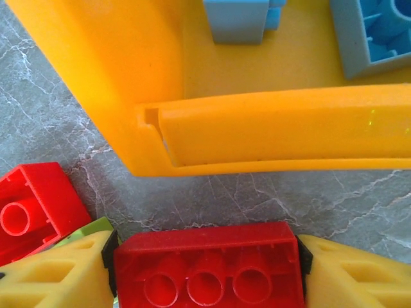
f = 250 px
[INFO] estimated depth of the orange bin near x=257, y=128: 6.2 cm
[INFO] the red brick near x=205, y=253 sideways distance from gripper: 0.1 cm to the left
[INFO] the orange bin near x=257, y=128 lateral position vs fingertips: 1.2 cm to the right
